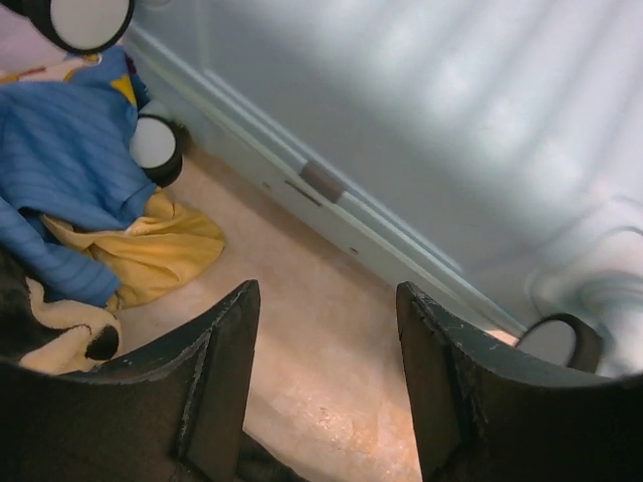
Find a wheel and give the pixel.
Answer: (154,146)
